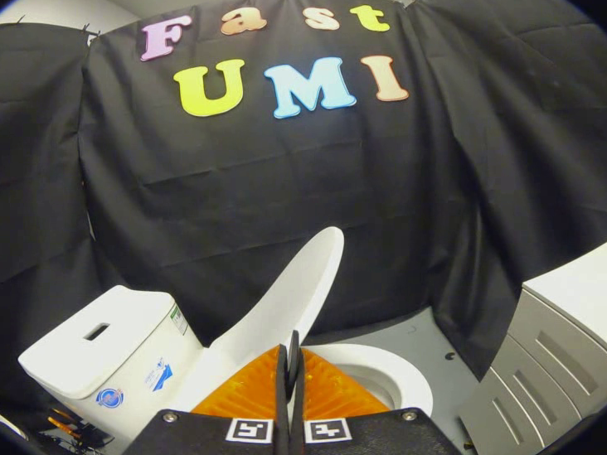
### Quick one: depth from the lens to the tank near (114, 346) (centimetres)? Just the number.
29.6

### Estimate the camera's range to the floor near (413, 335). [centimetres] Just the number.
94.3

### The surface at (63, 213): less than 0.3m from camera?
no

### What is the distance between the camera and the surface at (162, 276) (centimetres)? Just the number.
104.3

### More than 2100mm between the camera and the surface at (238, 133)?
no

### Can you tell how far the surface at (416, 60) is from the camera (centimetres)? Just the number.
100.1

